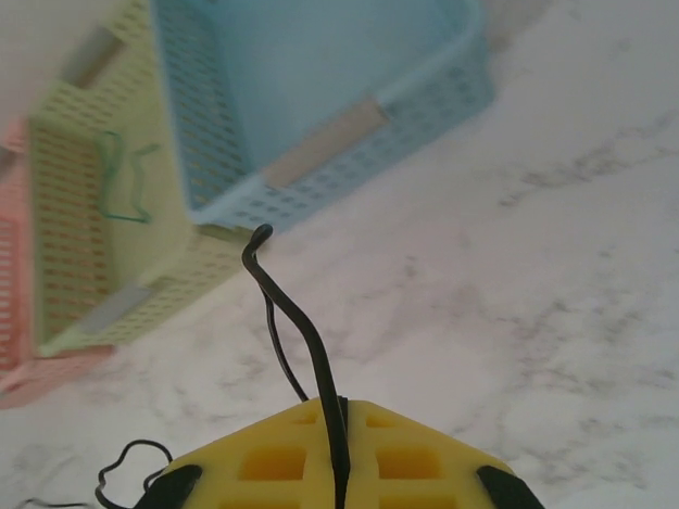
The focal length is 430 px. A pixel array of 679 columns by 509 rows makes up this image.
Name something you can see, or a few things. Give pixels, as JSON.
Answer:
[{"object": "black cable", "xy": [304, 323]}]

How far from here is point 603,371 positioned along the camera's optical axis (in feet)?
0.715

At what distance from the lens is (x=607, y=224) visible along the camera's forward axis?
0.752 ft

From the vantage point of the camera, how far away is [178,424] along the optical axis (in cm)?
37.0

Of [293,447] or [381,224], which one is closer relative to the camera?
[293,447]

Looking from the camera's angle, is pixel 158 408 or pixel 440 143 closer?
pixel 440 143

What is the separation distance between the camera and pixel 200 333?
377mm

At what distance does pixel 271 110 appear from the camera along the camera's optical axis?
376 millimetres

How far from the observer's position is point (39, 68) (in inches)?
18.59

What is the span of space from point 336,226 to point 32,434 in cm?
45.8

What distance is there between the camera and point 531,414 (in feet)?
0.758

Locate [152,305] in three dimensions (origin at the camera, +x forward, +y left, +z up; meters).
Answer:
(0.355, 0.155, -0.042)

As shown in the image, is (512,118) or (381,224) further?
(381,224)

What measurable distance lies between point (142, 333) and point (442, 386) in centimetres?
29.7

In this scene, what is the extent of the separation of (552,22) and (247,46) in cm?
27.0

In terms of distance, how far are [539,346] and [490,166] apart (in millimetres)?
113

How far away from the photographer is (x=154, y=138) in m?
0.466

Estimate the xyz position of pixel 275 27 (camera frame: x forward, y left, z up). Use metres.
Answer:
(0.396, 0.059, 0.210)
